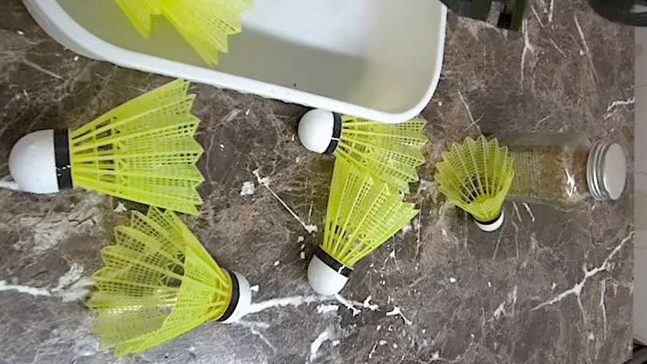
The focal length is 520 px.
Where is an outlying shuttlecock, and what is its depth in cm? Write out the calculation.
Position in the image: (161, 287)
Endpoints: (138, 213), (181, 334)
Size in the image = sqrt((181 - 138)^2 + (334 - 213)^2) = 128 px
Actual size ≈ 6.6 cm
Depth = focal length * actual size / size in the image = 520 * 6.6 / 128 = 26.8 cm
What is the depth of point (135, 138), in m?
0.23
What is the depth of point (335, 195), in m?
0.34
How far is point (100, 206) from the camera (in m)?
0.27
